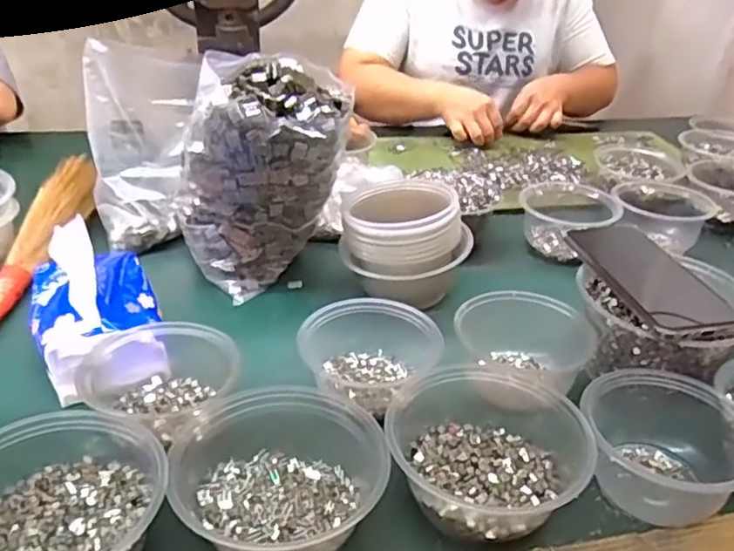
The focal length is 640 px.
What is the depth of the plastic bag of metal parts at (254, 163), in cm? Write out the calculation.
Endpoints: (296, 57), (235, 305)
Physical span ≈ 26.5 cm
Span in the image = √((296 − 235)² + (305 − 57)²) = 255 px
Distance from the camera = focal length × physical span ÷ span in the image = 640 × 26.5 ÷ 255 = 66.5 cm
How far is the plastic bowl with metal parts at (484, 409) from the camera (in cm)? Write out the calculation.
Endpoints: (390, 451), (597, 451)
Physical span ≈ 14.7 cm
Span in the image = 597 − 390 = 207 px
Distance from the camera = focal length × physical span ÷ span in the image = 640 × 14.7 ÷ 207 = 45.4 cm
